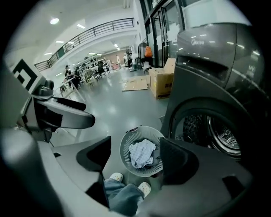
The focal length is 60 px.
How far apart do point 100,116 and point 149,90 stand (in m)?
1.159

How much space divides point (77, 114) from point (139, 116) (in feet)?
2.949

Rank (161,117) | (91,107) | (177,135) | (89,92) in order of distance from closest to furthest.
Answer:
(177,135), (161,117), (91,107), (89,92)

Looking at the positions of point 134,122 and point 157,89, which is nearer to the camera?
point 134,122

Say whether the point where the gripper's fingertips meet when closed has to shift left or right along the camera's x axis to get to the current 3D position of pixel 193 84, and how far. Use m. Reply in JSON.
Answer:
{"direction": "right", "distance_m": 0.178}

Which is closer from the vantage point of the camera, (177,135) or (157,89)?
(177,135)

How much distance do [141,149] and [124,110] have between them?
728 millimetres

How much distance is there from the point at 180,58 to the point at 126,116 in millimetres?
929

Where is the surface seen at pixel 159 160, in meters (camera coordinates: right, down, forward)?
(0.197, 0.442, 0.421)

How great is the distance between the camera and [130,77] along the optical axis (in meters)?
2.494

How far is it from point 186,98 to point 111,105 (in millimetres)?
1254

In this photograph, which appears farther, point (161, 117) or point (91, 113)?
point (91, 113)

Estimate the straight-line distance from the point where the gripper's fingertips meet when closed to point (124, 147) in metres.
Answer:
0.440

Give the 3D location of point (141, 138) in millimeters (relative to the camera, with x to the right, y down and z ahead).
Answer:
(60, 313, 590)

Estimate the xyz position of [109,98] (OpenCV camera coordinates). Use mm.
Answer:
(-639, -203, 1470)

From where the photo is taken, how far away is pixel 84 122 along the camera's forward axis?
0.080m

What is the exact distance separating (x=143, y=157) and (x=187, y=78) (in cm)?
56.8

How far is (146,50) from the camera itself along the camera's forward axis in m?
1.996

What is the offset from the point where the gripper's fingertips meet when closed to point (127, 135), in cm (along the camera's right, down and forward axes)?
(-5.7, 18.1, 38.5)

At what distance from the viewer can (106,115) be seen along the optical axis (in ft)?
3.437

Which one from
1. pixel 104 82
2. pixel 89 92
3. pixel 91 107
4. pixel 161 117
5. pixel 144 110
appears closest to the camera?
pixel 161 117

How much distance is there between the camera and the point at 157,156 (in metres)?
0.440

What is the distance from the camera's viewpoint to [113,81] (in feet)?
8.187

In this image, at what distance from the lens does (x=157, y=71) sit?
103.3cm

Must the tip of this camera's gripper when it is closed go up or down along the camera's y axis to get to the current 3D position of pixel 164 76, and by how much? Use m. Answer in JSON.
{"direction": "up", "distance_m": 0.527}

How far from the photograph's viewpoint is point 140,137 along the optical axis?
587 millimetres

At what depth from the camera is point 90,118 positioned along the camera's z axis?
0.278ft
